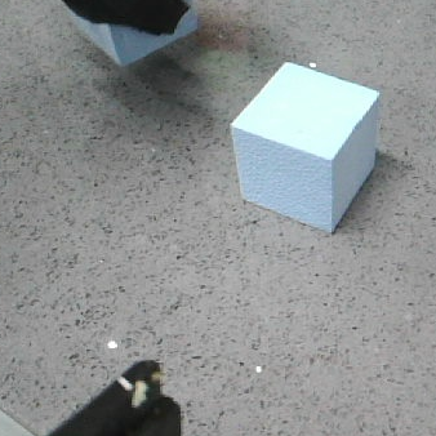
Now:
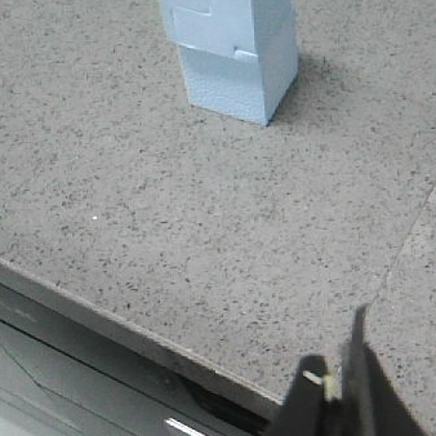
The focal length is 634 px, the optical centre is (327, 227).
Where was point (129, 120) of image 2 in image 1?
[168, 216]
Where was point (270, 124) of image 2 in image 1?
[336, 231]
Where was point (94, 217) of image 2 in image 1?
[112, 344]
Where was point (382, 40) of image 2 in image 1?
out of view
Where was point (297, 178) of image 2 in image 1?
[367, 307]
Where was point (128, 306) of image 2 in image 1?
out of view
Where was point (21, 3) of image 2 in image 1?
[63, 66]
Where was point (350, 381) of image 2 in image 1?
on the gripper
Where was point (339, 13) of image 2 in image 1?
[426, 95]
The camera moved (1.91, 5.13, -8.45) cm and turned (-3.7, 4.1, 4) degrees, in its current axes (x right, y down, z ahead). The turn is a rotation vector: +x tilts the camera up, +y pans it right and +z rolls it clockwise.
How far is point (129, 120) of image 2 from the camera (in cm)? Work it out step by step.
Same point in image 1: (168, 216)
Lens distortion: small
With the camera's turn undone = (168, 216) rotated by (3.7, -4.1, -4) degrees = (116, 187)
Parallax in y = 187 - 120 = 67 px
Pixels from centre = 187 - 227 = -40 px
Depth = (focal length * move down - pixels from centre * move ahead) / parallax = (634 * 5.13 - (-40) * (-8.45)) / 67 = (3252.42 - 338) / 67 = 2914.42 / 67 = 43.5 cm
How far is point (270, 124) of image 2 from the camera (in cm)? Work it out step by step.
Same point in image 1: (336, 231)
Lens distortion: small
With the camera's turn undone = (336, 231) rotated by (3.7, -4.1, -4) degrees = (289, 191)
Parallax in y = 191 - 124 = 67 px
Pixels from centre = 191 - 227 = -36 px
Depth = (focal length * move down - pixels from centre * move ahead) / parallax = (634 * 5.13 - (-36) * (-8.45)) / 67 = (3252.42 - 304.2) / 67 = 2948.22 / 67 = 44.0 cm
